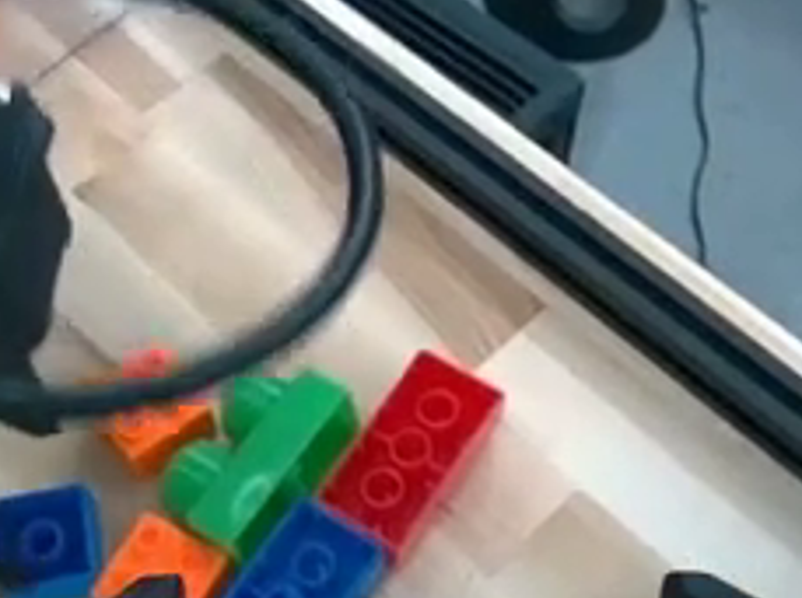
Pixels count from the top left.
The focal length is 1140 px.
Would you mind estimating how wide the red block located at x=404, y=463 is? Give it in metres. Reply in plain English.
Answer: The breadth of the red block located at x=404, y=463 is about 0.033m.
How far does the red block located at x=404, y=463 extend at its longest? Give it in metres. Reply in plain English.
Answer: Judging from the image, the red block located at x=404, y=463 is about 0.060m long.
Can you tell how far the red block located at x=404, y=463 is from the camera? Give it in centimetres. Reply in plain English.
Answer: The range from the camera to the red block located at x=404, y=463 is 35.9cm.
